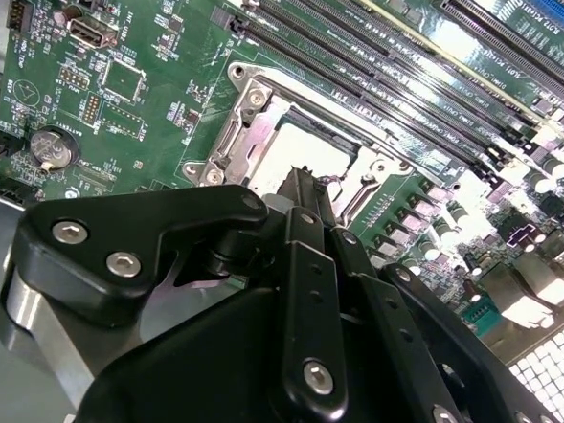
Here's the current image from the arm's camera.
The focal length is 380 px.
[INFO] Euclidean the point at column 285, row 97–the point at column 46, row 272 (millimetres): 132
[INFO] the point at column 549, row 40–the point at column 206, row 238 distance (millimetres): 168
[INFO] camera-to-point at column 225, row 182 distance (millimetres): 193
[INFO] farther from viewpoint the point at column 33, row 245 vs the point at column 206, row 238: point at column 206, row 238
